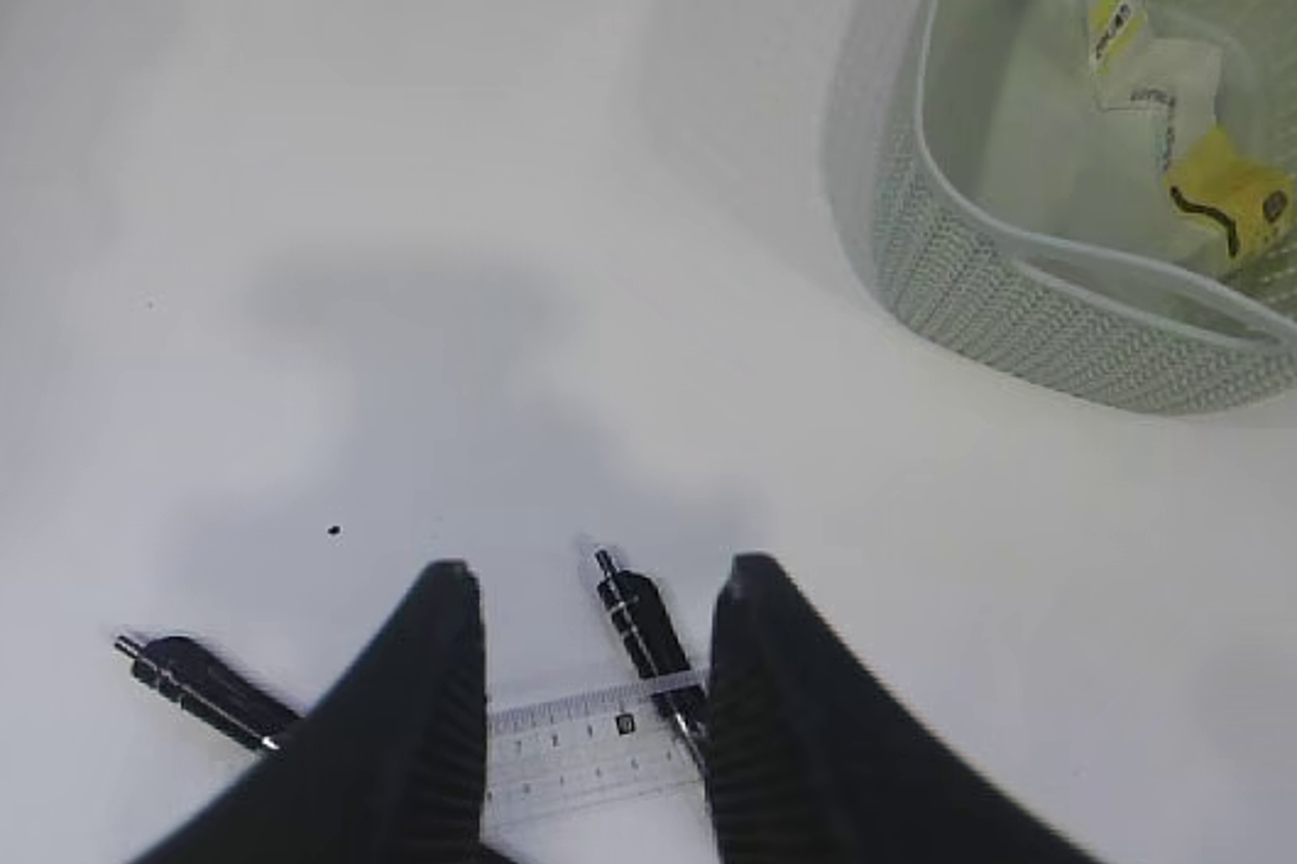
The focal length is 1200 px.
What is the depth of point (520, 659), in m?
0.349
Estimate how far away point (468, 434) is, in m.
0.378
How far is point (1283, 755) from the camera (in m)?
0.352
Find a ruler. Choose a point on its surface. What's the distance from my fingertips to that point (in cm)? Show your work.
Where the fingertips would meet: at (592, 593), depth ≈ 12.1 cm
Ruler: at (586, 750), depth ≈ 33.1 cm
Ahead = object depth - fingertip depth = 33.1 - 12.1 = 21.0 cm
Right of the fingertips ≈ -0.4 cm
Down from the fingertips ≈ 8.7 cm
Distance = √(ahead² + right² + down²) = √(21.0² + (-0.4)² + 8.7²) = 22.7 cm
